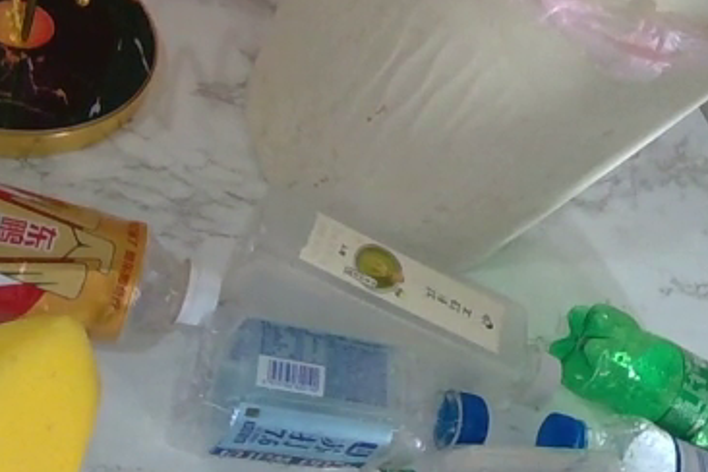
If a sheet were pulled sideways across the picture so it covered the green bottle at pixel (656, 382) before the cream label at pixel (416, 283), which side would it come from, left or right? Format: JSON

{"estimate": "right"}

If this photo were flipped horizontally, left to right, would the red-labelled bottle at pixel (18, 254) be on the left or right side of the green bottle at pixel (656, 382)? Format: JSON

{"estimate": "right"}

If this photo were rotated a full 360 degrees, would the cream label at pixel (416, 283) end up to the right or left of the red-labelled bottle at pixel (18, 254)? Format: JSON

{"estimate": "right"}

